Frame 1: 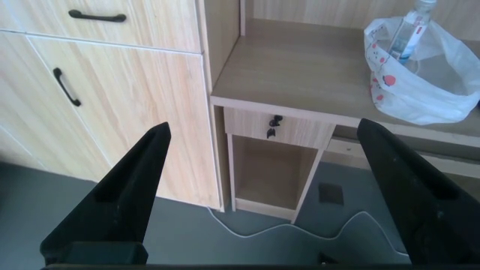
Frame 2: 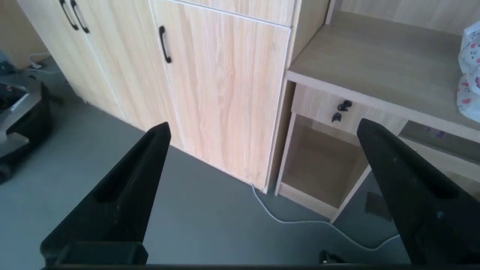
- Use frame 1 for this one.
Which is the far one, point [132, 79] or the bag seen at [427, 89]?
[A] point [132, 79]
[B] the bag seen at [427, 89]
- A
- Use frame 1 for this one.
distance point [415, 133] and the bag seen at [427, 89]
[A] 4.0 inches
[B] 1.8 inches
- A
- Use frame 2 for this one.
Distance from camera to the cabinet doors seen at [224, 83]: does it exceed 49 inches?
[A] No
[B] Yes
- A
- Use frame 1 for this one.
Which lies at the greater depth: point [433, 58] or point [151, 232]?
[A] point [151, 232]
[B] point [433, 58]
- A
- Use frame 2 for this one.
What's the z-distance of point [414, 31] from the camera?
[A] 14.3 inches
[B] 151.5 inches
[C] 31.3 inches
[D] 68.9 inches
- C
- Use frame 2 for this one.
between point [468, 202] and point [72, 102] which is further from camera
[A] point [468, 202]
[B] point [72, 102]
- B
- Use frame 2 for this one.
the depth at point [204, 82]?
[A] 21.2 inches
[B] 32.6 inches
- B
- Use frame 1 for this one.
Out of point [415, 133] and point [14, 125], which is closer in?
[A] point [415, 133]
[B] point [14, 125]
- A
